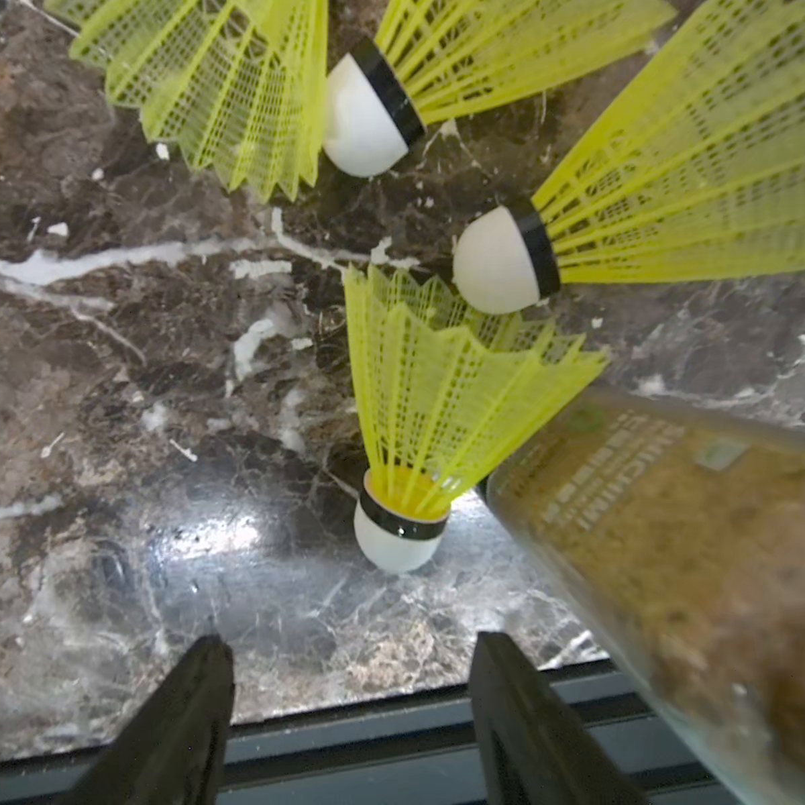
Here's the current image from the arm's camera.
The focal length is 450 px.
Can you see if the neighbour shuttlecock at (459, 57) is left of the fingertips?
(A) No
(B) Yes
(A)
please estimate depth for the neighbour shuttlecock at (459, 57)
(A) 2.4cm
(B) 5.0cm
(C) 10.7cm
(C)
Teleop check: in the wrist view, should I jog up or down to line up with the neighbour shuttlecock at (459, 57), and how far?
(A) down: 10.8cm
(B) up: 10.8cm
(B)
